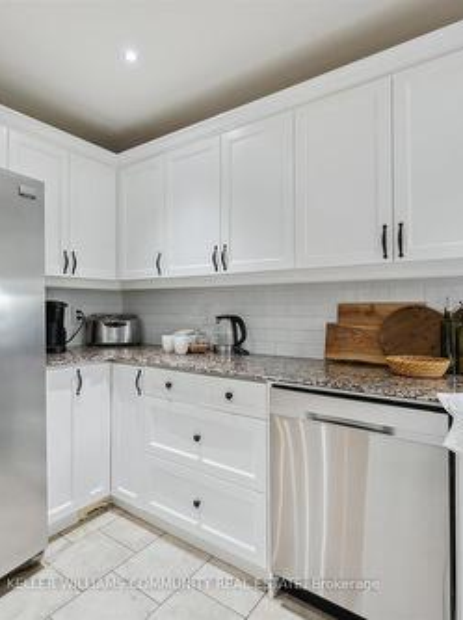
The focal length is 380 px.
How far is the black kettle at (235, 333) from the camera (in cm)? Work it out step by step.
Opposite edges: (227, 313), (246, 355)
True size ~ 29.9 cm
Apparent size = sqrt((246 - 227)**2 + (355 - 313)**2) = 46 px
Depth = focal length * true size / apparent size = 380 * 29.9 / 46 = 247.0 cm
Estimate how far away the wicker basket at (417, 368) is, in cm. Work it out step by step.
Opposite edges: (385, 363), (450, 365)
True size ~ 27.5 cm
Apparent size = sqrt((450 - 385)**2 + (365 - 363)**2) = 65 px
Depth = focal length * true size / apparent size = 380 * 27.5 / 65 = 160.8 cm
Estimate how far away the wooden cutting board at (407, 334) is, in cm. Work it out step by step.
Opposite edges: (378, 332), (443, 332)
True size ~ 31.6 cm
Apparent size = 443 - 378 = 65 px
Depth = focal length * true size / apparent size = 380 * 31.6 / 65 = 184.7 cm
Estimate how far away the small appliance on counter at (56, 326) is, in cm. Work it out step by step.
Opposite edges: (56, 300), (55, 353)
True size ~ 33.6 cm
Apparent size = sqrt((56 - 55)**2 + (353 - 300)**2) = 53 px
Depth = focal length * true size / apparent size = 380 * 33.6 / 53 = 240.9 cm
